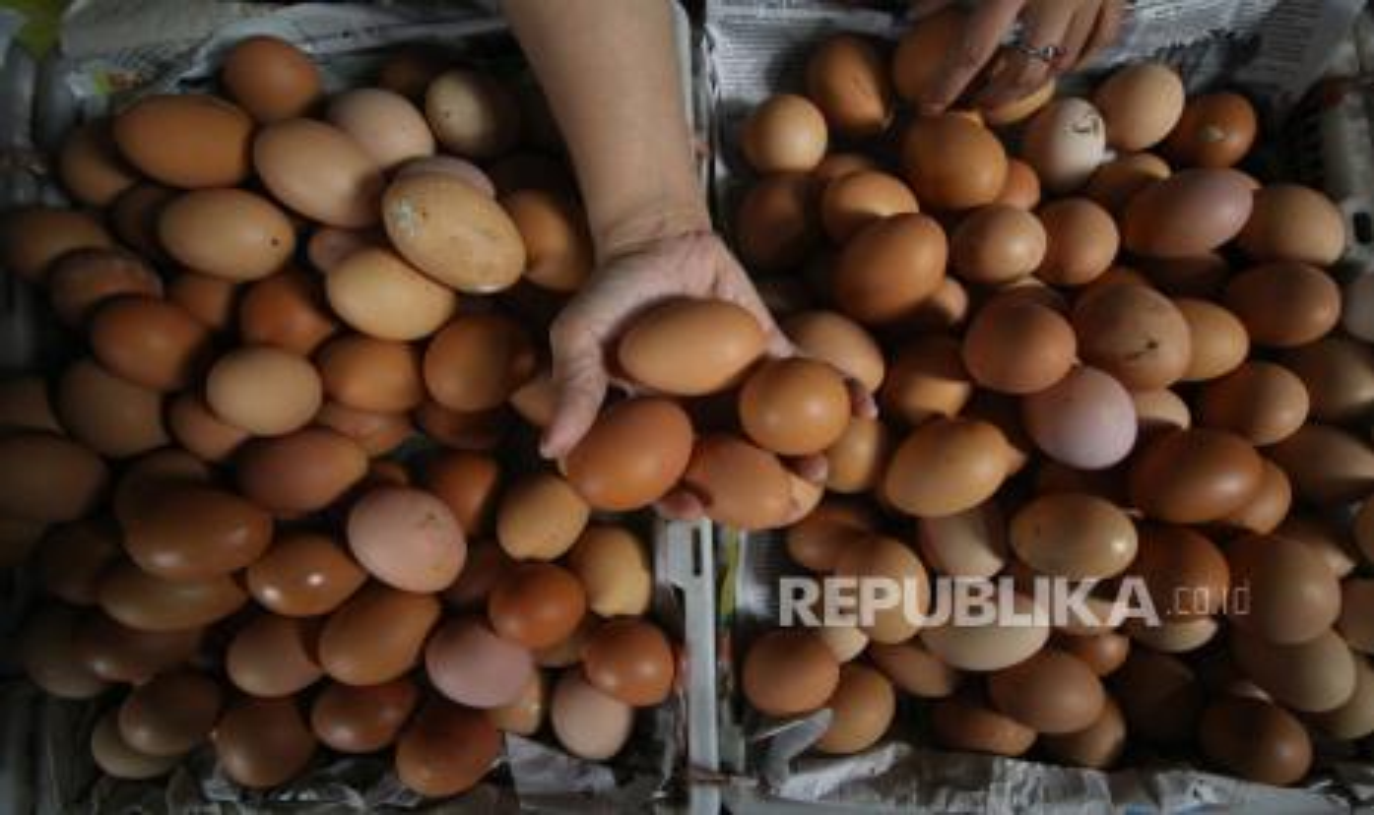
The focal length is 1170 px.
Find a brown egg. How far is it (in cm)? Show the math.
Pixel: (692, 332)
Opposite edges: (619, 355), (766, 338)
Span in pixels = sqrt((766 - 619)^2 + (355 - 338)^2) = 148 px
True span: about 5.6 cm
Distance = focal length * true span / span in pixels = 1170 * 5.6 / 148 = 44.3 cm
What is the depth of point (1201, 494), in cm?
45.6
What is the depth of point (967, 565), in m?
0.48
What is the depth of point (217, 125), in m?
0.50
